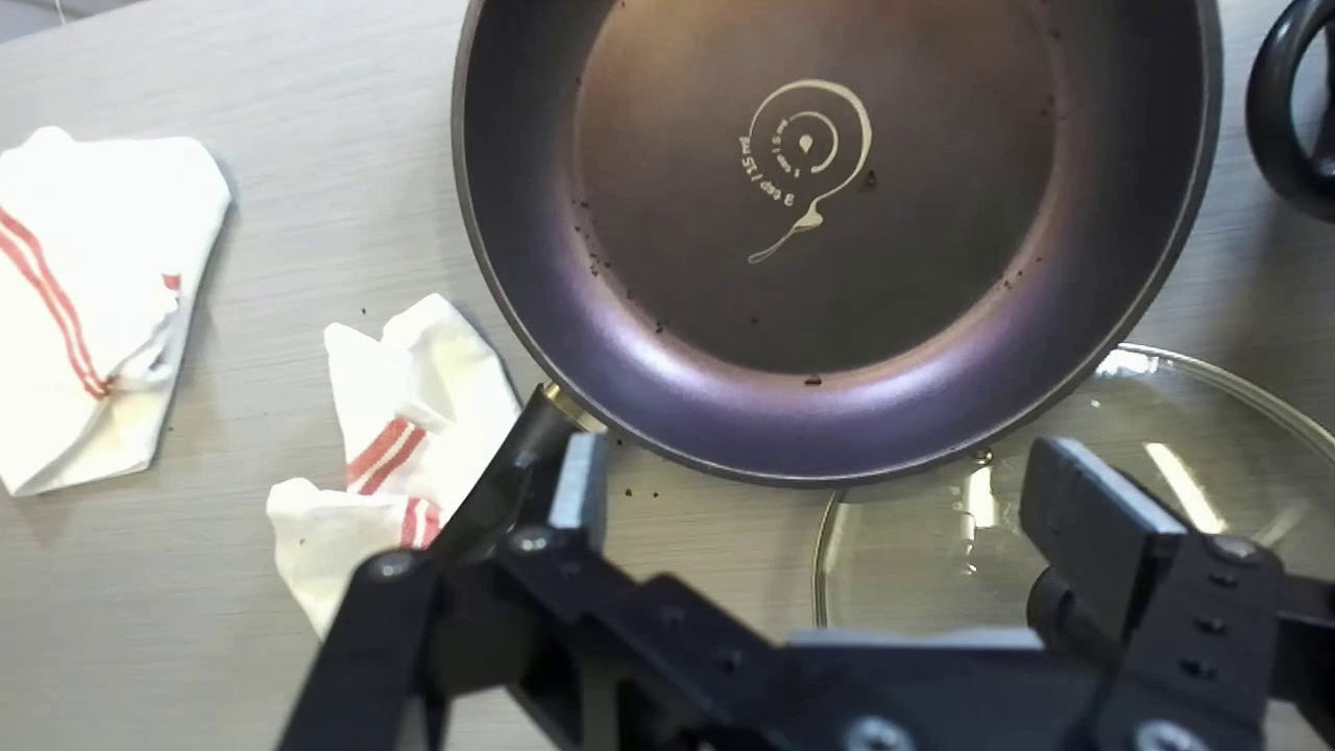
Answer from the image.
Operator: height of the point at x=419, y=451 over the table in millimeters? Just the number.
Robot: 36
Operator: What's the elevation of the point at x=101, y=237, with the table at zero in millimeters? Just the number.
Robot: 17
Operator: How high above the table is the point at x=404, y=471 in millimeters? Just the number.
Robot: 39
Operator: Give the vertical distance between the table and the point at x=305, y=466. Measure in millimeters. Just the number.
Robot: 0
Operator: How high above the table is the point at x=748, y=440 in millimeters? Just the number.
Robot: 42
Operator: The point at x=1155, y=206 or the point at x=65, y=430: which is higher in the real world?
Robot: point at x=1155, y=206
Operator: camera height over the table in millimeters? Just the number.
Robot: 400
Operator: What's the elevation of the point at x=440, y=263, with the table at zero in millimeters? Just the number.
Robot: 0
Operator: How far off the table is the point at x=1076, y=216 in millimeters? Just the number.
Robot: 15
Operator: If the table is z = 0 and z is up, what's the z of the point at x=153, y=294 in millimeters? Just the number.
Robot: 18
